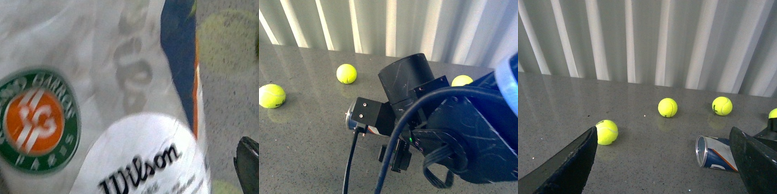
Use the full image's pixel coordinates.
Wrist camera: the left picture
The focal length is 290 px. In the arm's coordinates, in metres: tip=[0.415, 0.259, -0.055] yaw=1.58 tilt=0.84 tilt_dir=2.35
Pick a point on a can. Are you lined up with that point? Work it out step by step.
Can: pixel (96, 84)
Spot straight below the gripper: (111, 143)
Offset right in the image ≈ -0.019 m
Offset up in the image ≈ 0.020 m
Image right, in the arm's axes = (cos(yaw), sin(yaw)) = (cos(1.58), sin(1.58)) = (-0.009, 1.000)
Image up, in the arm's axes = (-sin(yaw), cos(yaw)) = (-1.000, -0.009)
Move = offset right × image right + offset up × image up = -0.019 × (-0.009, 1.000) + 0.020 × (-1.000, -0.009) = (-0.020, -0.019) m
Goal = tip + move = (0.415, 0.259) + (-0.020, -0.019) = (0.395, 0.240) m
Distance to move = √((-0.020)² + (-0.019)²) = 0.028 m
Lined up (within 0.02 m)? 0.028 ≥ 0.02, so no
